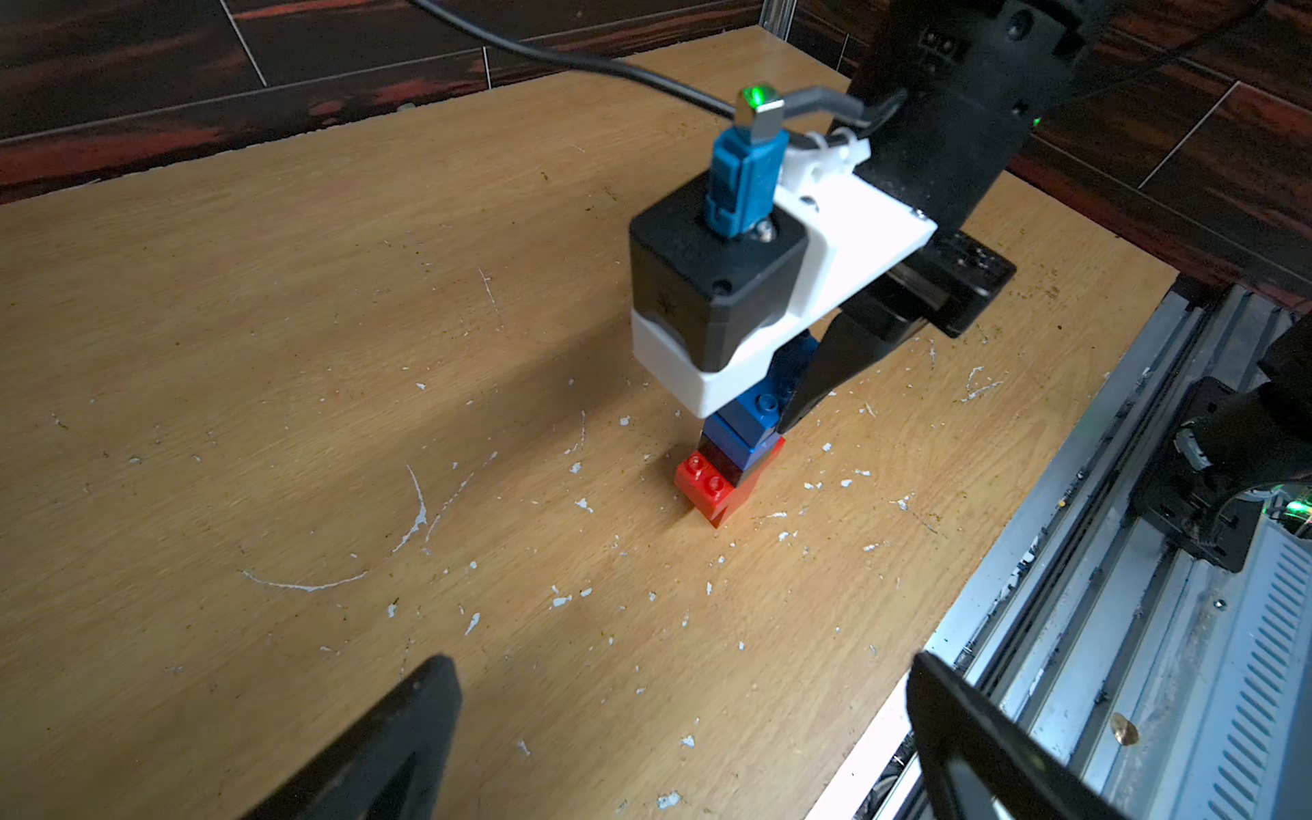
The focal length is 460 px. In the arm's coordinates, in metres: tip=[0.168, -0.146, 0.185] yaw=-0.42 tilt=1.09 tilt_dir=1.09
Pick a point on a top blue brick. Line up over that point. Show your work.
Top blue brick: pixel (753, 408)
Where the gripper would land: (628, 726)
Offset right in the picture ≈ 0.045 m
Offset up in the picture ≈ 0.109 m
Picture right, in the arm's axes = (cos(yaw), sin(yaw)) = (cos(-0.42), sin(-0.42)) = (0.913, -0.408)
Picture up, in the arm's axes = (-sin(yaw), cos(yaw)) = (0.408, 0.913)
Move = offset right × picture right + offset up × picture up = 0.045 × (0.913, -0.408) + 0.109 × (0.408, 0.913) = (0.086, 0.081) m
Target = tip + move = (0.168, -0.146) + (0.086, 0.081) = (0.254, -0.065) m
Distance to move = √(0.086² + 0.081²) = 0.118 m
Lined up before moving (within 0.02 m)? 0.118 ≥ 0.02, so no
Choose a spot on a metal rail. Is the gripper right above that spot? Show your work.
Metal rail: pixel (1136, 568)
Where the gripper would land: (628, 726)
Offset right in the picture ≈ 0.358 m
Offset up in the picture ≈ 0.090 m
Picture right, in the arm's axes = (cos(yaw), sin(yaw)) = (cos(-0.42), sin(-0.42)) = (0.913, -0.408)
Picture up, in the arm's axes = (-sin(yaw), cos(yaw)) = (0.408, 0.913)
Move = offset right × picture right + offset up × picture up = 0.358 × (0.913, -0.408) + 0.090 × (0.408, 0.913) = (0.364, -0.064) m
Target = tip + move = (0.168, -0.146) + (0.364, -0.064) = (0.532, -0.210) m
Distance to move = √(0.364² + (-0.064)²) = 0.370 m
Lined up (within 0.02 m)? 0.370 ≥ 0.02, so no
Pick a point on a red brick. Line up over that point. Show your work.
Red brick: pixel (708, 486)
Where the gripper would land: (628, 726)
Offset right in the picture ≈ 0.036 m
Offset up in the picture ≈ 0.103 m
Picture right, in the arm's axes = (cos(yaw), sin(yaw)) = (cos(-0.42), sin(-0.42)) = (0.913, -0.408)
Picture up, in the arm's axes = (-sin(yaw), cos(yaw)) = (0.408, 0.913)
Move = offset right × picture right + offset up × picture up = 0.036 × (0.913, -0.408) + 0.103 × (0.408, 0.913) = (0.075, 0.079) m
Target = tip + move = (0.168, -0.146) + (0.075, 0.079) = (0.243, -0.067) m
Distance to move = √(0.075² + 0.079²) = 0.109 m
Lined up before moving (within 0.02 m)? 0.109 ≥ 0.02, so no
